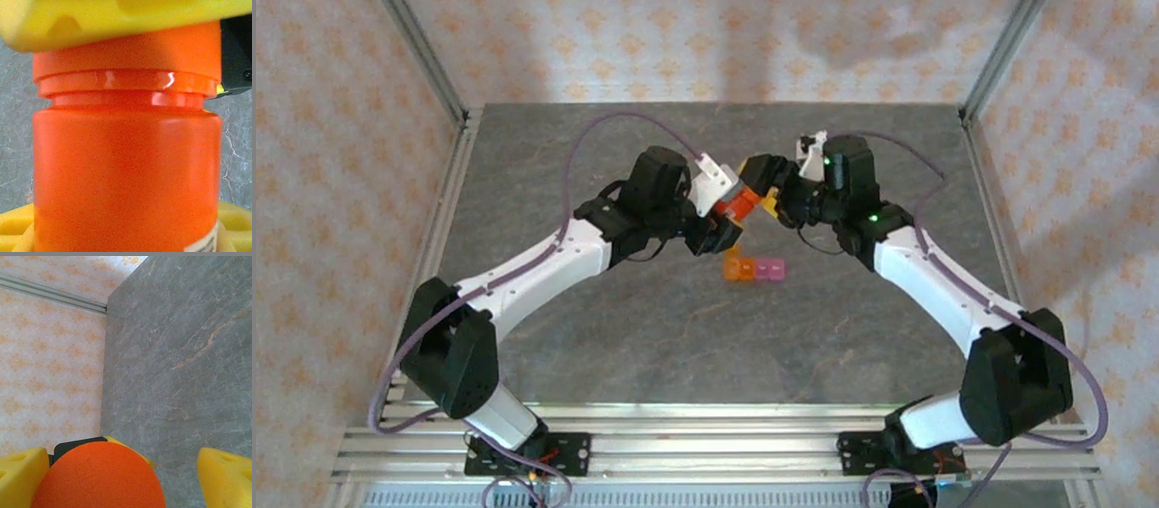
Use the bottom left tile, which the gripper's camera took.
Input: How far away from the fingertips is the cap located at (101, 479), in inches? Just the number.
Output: 0.6
